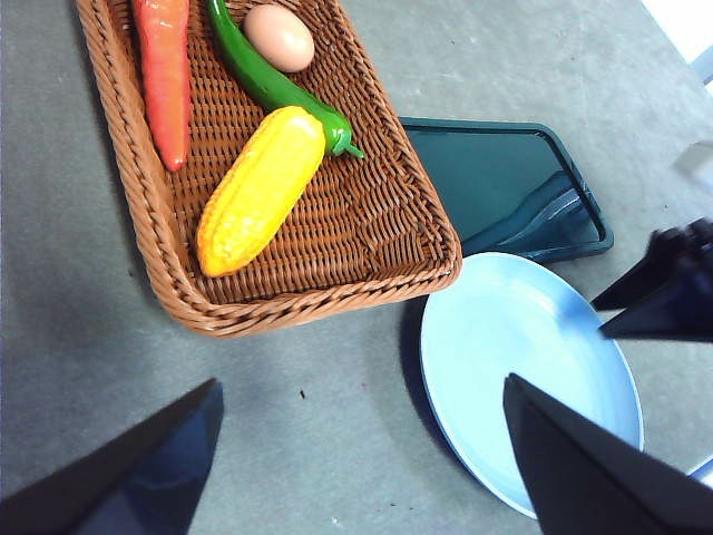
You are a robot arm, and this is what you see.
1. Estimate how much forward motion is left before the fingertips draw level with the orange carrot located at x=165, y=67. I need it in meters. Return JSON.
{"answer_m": 0.247}
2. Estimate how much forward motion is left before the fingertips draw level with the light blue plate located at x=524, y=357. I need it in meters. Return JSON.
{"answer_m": 0.255}
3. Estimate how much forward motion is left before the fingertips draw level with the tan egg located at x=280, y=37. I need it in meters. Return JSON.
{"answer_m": 0.326}
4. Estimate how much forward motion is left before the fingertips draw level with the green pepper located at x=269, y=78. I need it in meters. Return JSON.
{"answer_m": 0.299}
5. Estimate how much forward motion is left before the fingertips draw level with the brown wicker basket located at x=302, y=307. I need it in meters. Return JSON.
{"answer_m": 0.138}
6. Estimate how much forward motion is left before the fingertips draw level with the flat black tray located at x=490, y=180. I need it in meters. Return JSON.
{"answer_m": 0.393}
